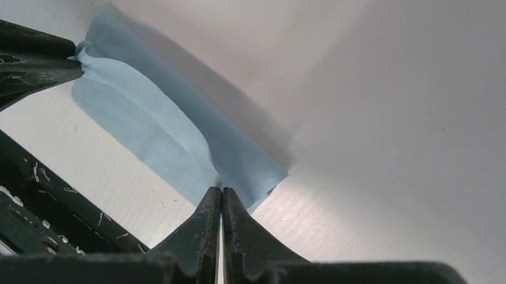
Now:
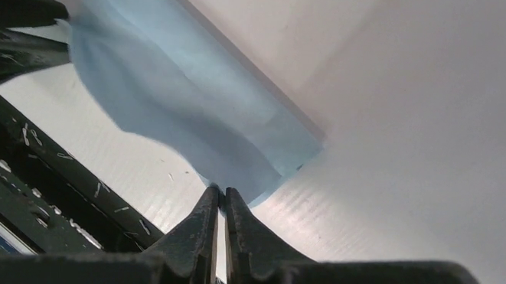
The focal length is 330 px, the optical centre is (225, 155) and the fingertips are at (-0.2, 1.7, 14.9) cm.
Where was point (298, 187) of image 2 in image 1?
[271, 209]
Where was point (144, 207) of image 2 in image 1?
[140, 232]
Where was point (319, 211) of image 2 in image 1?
[290, 230]
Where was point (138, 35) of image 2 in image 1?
[135, 71]
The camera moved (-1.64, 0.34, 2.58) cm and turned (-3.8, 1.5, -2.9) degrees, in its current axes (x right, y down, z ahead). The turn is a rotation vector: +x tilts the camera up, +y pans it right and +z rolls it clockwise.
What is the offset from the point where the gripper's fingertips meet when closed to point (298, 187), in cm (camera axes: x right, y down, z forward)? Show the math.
Match in image 1: (271, 209)
Lens distortion: small
Without the rotation = (271, 209) rotated by (3.8, -1.5, 2.9) degrees = (260, 189)
Parallax in x = 260 − 298 = -38 px
Pixels from centre = 260 − 225 = 35 px
Depth = (focal length × move right − pixels from centre × move ahead) / parallax = (330 × (-1.64) − 35 × 2.58) / (-38) = (-541.2 − 90.3) / (-38) = -631.5 / (-38) = 16.6 cm
Right of the camera = (x − centre x) × depth / focal length = (298 − 225) × 16.6 / 330 = 3.7 cm
Down from the camera = (y − centre y) × depth / focal length = (187 − 155) × 16.6 / 330 = 1.6 cm
From the fingertips = (right, down, depth) − fingertips = (3.7, 1.6, 16.6) − (-0.2, 1.7, 14.9) = (3.9, -0.1, 1.7) cm
Is that point where the fingertips would close? maybe
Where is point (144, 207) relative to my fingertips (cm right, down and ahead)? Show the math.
Match in image 1: (140, 232)
Lens distortion: small
Without the rotation = (140, 232) rotated by (3.8, -1.5, 2.9) degrees = (129, 205)
Parallax in x = 129 − 144 = -15 px
Pixels from centre = 129 − 225 = -96 px
Depth = (focal length × move right − pixels from centre × move ahead) / parallax = (330 × (-1.64) − (-96) × 2.58) / (-15) = (-541.2 − (-247.68)) / (-15) = -293.52 / (-15) = 19.6 cm
Right of the camera = (x − centre x) × depth / focal length = (144 − 225) × 19.6 / 330 = -4.8 cm
Down from the camera = (y − centre y) × depth / focal length = (207 − 155) × 19.6 / 330 = 3.1 cm
From the fingertips = (right, down, depth) − fingertips = (-4.8, 3.1, 19.6) − (-0.2, 1.7, 14.9) = (-4.6, 1.4, 4.7) cm
Is that point where the fingertips would close? no
